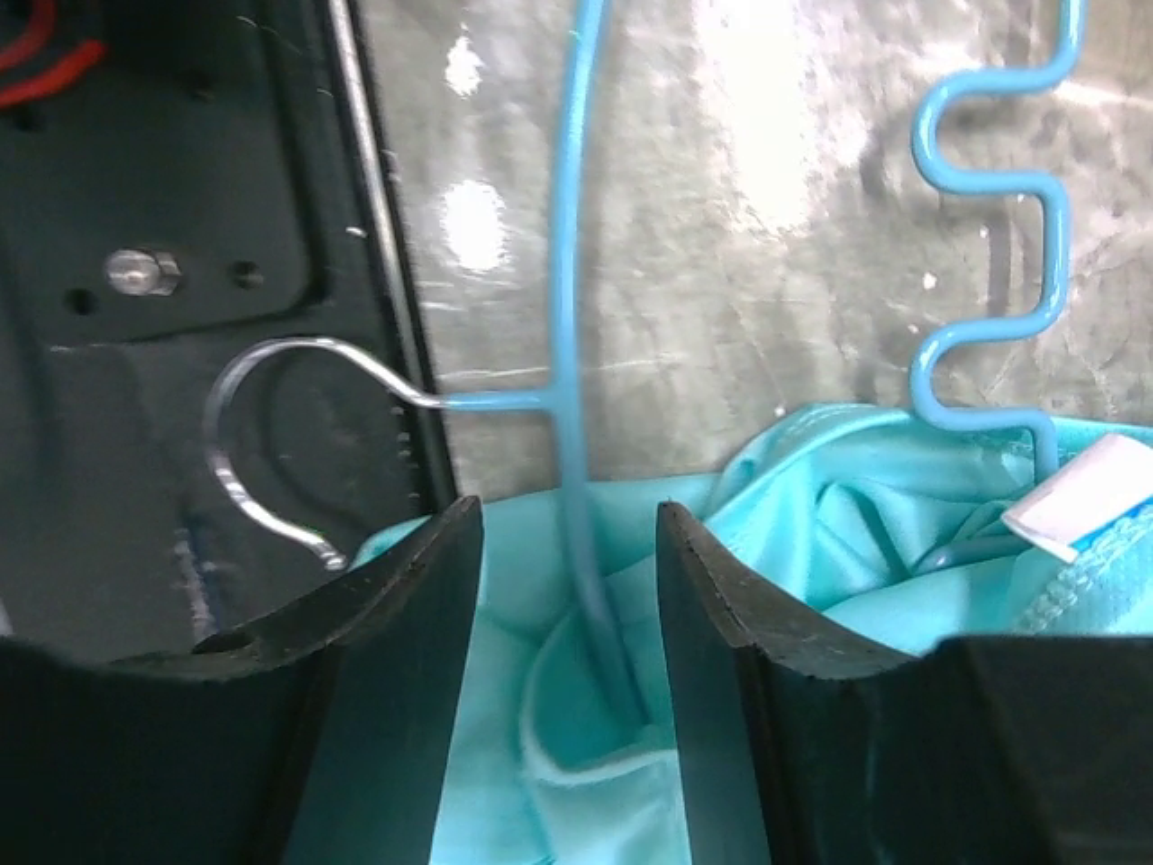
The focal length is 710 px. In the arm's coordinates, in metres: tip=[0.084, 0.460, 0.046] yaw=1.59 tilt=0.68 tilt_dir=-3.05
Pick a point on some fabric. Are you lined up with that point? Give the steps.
Fabric: pixel (847, 523)
Spot straight below the gripper: (575, 484)
Error right in the image: about 0.063 m
Error up in the image: about -0.006 m
Image right, in the arm's axes = (cos(yaw), sin(yaw)) = (cos(1.59), sin(1.59)) = (-0.019, 1.000)
Image up, in the arm's axes = (-sin(yaw), cos(yaw)) = (-1.000, -0.019)
Move = error right * image right + error up * image up = 0.063 * (-0.019, 1.000) + (-0.006) * (-1.000, -0.019) = (0.005, 0.063) m
Target = tip + move = (0.084, 0.460) + (0.005, 0.063) = (0.089, 0.523) m
Distance to move = sqrt(0.005^2 + 0.063^2) = 0.063 m
Lined up (within 0.02 m)? 0.063 >= 0.02, so no
